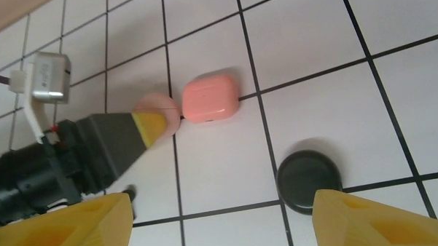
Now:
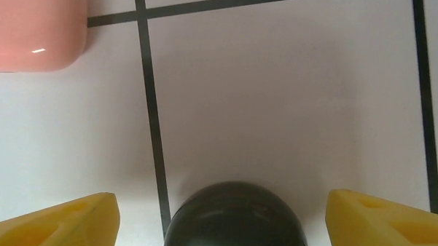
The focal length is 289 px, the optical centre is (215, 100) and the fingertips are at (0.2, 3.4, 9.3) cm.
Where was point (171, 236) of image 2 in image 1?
[285, 177]
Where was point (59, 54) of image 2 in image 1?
[229, 110]
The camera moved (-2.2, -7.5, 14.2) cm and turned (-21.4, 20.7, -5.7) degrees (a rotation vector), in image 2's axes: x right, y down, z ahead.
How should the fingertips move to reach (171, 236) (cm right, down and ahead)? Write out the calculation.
In image 1: (285, 177)
Lens distortion: small
With the camera's turn undone = (285, 177) rotated by (21.4, -20.7, 5.7) degrees = (175, 67)
Disparity in y = 67 − 236 = -169 px
Pixels from centre = 67 − 100 = -33 px
Depth = (focal length × move down − pixels from centre × move ahead) / disparity = (289 × (-7.5) − (-33) × 14.2) / (-169) = (-2167.5 − (-468.6)) / (-169) = -1698.9 / (-169) = 10.1 cm
Right of the camera = (x − centre x) × depth / focal length = (171 − 215) × 10.1 / 289 = -1.5 cm
Down from the camera = (y − centre y) × depth / focal length = (236 − 100) × 10.1 / 289 = 4.8 cm
From the fingertips = (right, down, depth) − fingertips = (-1.5, 4.8, 10.1) − (0.2, 3.4, 9.3) = (-1.7, 1.4, 0.8) cm
If I closed now, would that point be between the fingertips? maybe
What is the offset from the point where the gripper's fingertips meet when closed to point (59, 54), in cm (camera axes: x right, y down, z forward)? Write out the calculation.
In image 1: (229, 110)
Lens distortion: small
With the camera's turn undone = (229, 110) rotated by (21.4, -20.7, 5.7) degrees = (123, -10)
Disparity in x = 123 − 59 = 64 px
Pixels from centre = 123 − 215 = -92 px
Depth = (focal length × move right − pixels from centre × move ahead) / disparity = (289 × (-2.2) − (-92) × 14.2) / 64 = (-635.8 − (-1306.4)) / 64 = 670.6 / 64 = 10.5 cm
Right of the camera = (x − centre x) × depth / focal length = (59 − 215) × 10.5 / 289 = -5.7 cm
Down from the camera = (y − centre y) × depth / focal length = (54 − 100) × 10.5 / 289 = -1.7 cm
From the fingertips = (right, down, depth) − fingertips = (-5.7, -1.7, 10.5) − (0.2, 3.4, 9.3) = (-5.9, -5.1, 1.2) cm
If I closed now, would that point be between the fingertips? no
